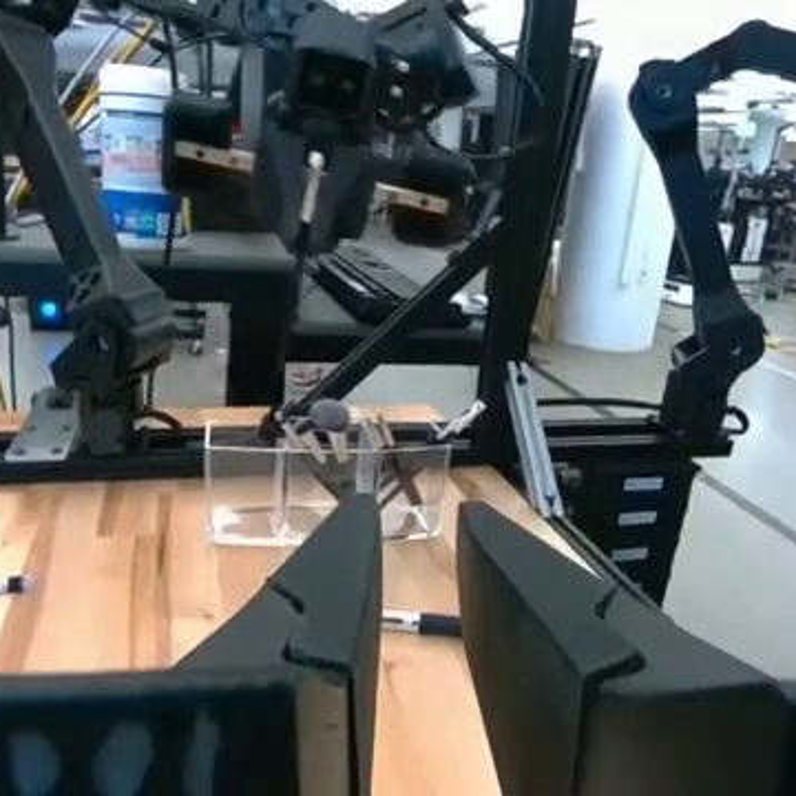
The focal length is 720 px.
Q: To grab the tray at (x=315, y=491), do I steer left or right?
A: Going by the photo, left.
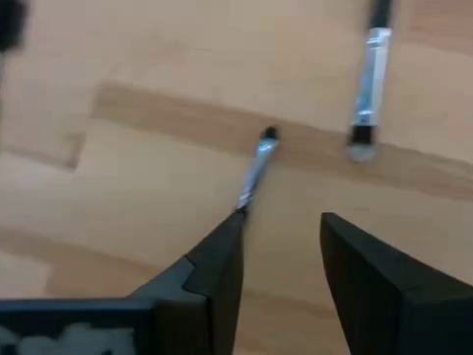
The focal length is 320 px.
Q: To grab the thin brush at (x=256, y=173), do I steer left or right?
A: Going by the photo, left.
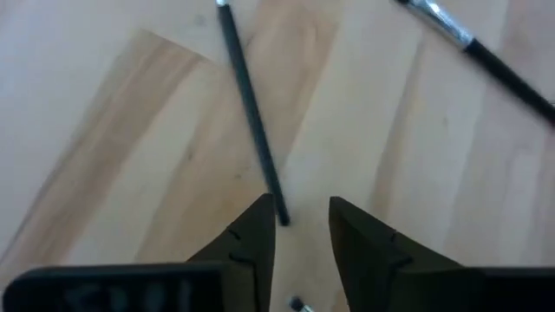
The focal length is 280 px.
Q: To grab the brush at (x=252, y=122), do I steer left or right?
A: Going by the photo, left.
